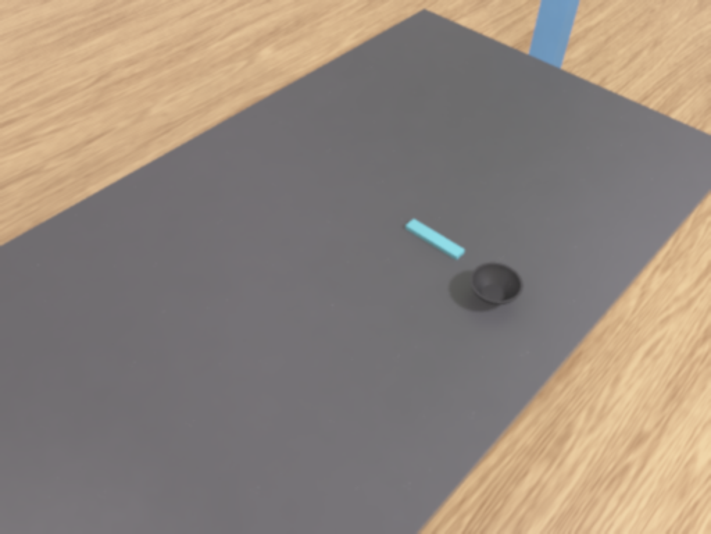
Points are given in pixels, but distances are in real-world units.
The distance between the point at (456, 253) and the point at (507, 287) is 116mm.
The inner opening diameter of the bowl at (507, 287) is 83mm.
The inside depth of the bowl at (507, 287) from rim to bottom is 31mm.
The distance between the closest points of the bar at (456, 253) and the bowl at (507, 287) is 60mm.
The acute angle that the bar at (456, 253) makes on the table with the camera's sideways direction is 42°.
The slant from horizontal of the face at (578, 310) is 0°.
